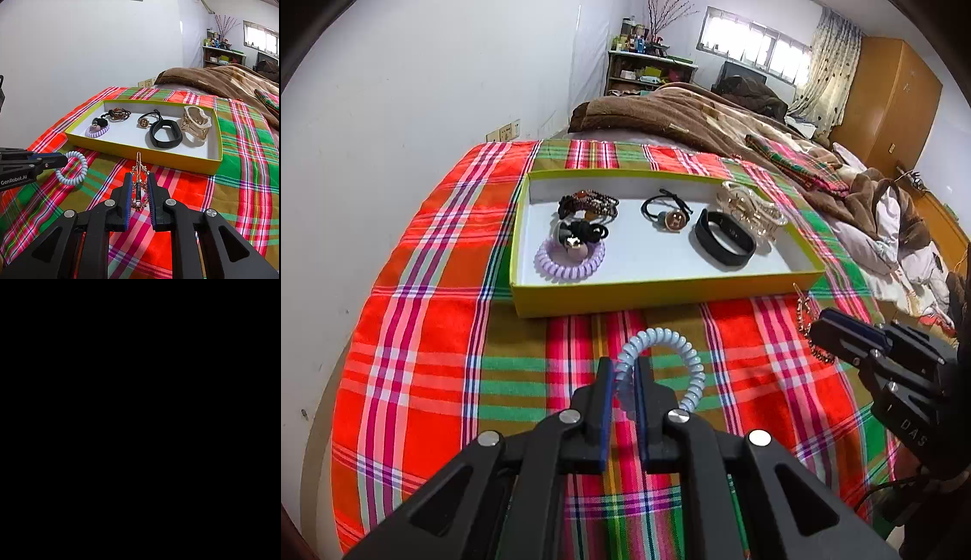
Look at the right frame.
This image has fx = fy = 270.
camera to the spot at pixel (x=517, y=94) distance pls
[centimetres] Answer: Looks like 90.2 centimetres.
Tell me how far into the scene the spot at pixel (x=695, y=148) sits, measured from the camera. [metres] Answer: I'd say 0.449 metres.
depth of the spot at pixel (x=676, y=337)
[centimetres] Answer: Somewhere near 13.8 centimetres.
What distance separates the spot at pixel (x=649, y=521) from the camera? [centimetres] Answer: 10.4 centimetres from the camera.
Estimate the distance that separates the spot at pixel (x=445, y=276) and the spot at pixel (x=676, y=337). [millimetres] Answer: Close to 181 millimetres.
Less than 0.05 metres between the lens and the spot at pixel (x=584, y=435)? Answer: No.
